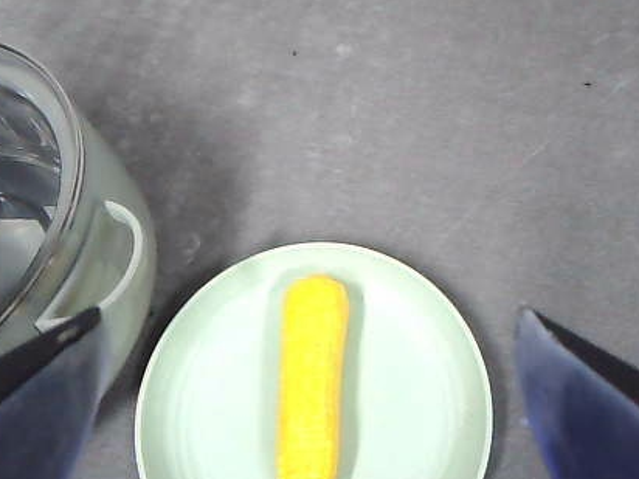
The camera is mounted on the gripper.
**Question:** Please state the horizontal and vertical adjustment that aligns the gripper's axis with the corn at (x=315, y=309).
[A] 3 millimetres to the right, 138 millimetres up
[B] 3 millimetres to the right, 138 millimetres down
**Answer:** B

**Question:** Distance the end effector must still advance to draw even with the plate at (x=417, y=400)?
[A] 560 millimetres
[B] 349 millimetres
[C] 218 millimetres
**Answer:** C

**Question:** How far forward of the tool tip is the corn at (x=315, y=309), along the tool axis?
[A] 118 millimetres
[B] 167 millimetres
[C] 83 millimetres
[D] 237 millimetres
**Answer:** D

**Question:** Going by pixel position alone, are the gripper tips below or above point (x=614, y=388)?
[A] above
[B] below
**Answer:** A

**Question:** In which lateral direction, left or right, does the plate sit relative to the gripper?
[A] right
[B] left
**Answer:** A

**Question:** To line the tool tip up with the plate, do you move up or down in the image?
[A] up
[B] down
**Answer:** B

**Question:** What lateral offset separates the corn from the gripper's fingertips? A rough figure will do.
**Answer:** 3 millimetres to the right

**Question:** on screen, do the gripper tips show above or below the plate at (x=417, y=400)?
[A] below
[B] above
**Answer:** B

